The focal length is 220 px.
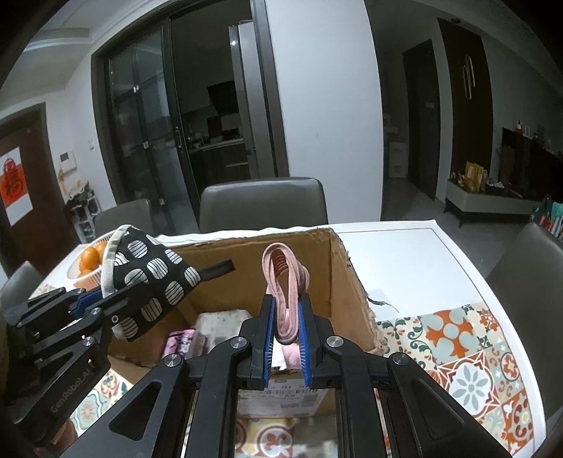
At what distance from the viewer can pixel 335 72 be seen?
2.970 ft

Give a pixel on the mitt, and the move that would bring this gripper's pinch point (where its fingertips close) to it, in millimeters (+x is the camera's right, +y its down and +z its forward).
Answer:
[151,278], offset (-101, -9, 10)

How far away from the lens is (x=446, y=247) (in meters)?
0.391

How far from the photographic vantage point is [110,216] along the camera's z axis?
2.124 ft

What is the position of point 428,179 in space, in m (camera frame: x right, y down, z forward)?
(1.898, -0.828, 2.327)

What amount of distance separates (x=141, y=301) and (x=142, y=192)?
1904 millimetres

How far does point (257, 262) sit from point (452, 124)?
2.476 m

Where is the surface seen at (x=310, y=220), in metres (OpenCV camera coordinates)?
(0.065, -0.057, 0.547)

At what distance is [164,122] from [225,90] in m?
2.053

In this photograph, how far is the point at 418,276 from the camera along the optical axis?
0.338 metres

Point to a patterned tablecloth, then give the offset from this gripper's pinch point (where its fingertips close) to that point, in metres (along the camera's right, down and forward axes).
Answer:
(457,345), offset (0.242, 0.108, 0.076)

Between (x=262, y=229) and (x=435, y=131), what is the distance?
2637 millimetres

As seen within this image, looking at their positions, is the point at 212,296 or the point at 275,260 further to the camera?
the point at 212,296

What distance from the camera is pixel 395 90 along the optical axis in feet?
7.662

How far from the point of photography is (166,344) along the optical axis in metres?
0.231

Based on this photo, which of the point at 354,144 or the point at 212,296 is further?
the point at 354,144

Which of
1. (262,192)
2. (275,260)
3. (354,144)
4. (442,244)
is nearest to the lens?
(275,260)

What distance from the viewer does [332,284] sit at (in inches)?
9.80

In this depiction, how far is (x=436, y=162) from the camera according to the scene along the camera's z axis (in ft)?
6.647

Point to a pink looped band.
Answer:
[281,268]
